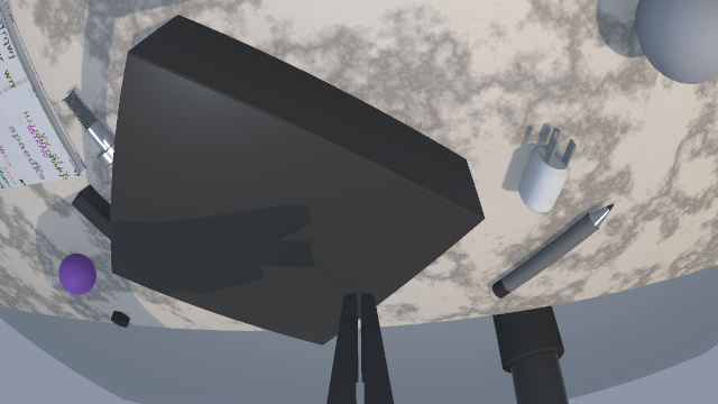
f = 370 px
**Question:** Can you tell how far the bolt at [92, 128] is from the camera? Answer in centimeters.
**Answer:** 18.0

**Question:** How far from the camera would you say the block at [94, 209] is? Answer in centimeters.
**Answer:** 23.5

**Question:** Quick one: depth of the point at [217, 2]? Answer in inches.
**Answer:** 5.9

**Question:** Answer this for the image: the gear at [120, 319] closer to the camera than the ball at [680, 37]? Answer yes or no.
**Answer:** No

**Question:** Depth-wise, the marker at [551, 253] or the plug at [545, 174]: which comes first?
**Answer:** plug

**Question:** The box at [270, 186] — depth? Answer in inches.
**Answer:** 6.6

